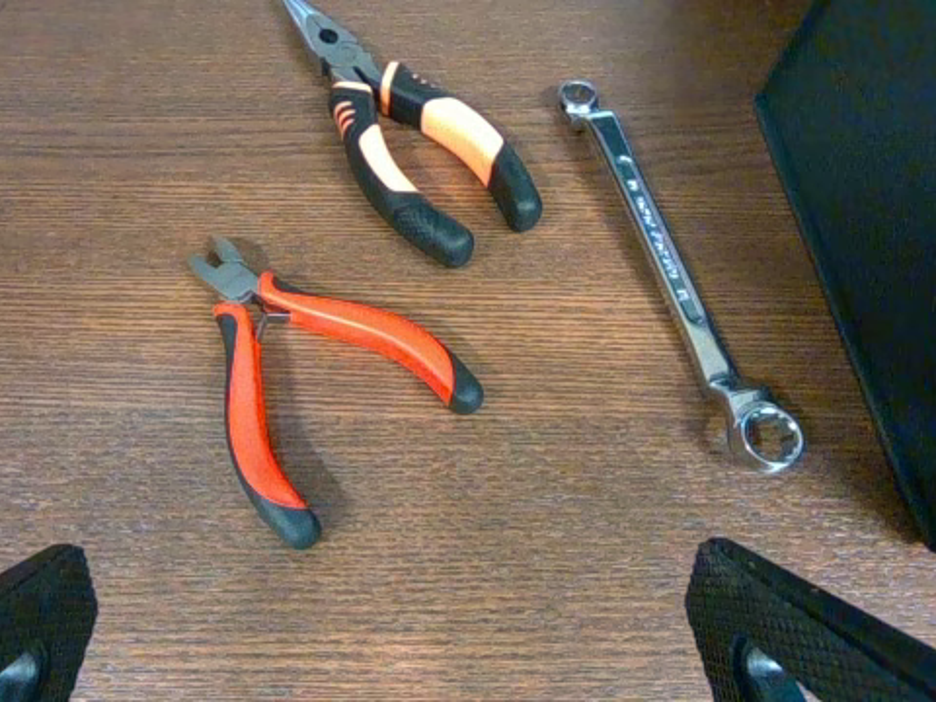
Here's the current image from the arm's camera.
Input: Which arrow key, left or right, moves a cursor on this image from the wrench seen at (765, 429) toward the red pliers seen at (351, 322)?
1: left
2: right
Output: 1
Input: Suppose a pointer is wrongly resting on the wrench seen at (765, 429) instead of the red pliers seen at (351, 322). To fix it, should it slide right or left in the picture?
1: left
2: right
Output: 1
